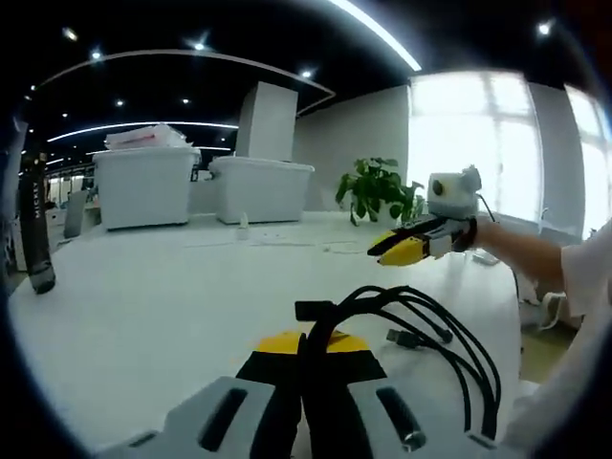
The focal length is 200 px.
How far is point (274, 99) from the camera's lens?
2.60 meters

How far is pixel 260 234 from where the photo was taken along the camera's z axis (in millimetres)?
580

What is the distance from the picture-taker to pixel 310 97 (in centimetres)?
324.6

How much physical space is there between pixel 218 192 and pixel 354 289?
2.083 feet

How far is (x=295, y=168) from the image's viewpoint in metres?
0.78

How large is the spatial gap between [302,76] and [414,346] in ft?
10.85

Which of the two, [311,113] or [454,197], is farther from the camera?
[311,113]

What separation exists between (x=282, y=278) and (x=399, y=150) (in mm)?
2606

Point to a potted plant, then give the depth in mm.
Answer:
(378, 191), 824 mm

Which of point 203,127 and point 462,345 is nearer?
point 462,345

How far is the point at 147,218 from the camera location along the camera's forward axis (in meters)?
0.52

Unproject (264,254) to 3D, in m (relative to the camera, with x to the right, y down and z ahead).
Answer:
(-0.101, 0.045, 0.412)

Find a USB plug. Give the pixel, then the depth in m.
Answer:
(402,337), 0.162 m

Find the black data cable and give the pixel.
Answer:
(459, 363)

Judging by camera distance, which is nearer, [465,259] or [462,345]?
[462,345]

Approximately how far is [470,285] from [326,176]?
11.079ft

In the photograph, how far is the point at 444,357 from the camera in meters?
0.13

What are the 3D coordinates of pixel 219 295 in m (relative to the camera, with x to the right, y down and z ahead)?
(-0.122, 0.081, 0.236)

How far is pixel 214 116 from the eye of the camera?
3.73m

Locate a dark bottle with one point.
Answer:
(36,239)

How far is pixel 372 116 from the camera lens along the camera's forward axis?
2.59 meters
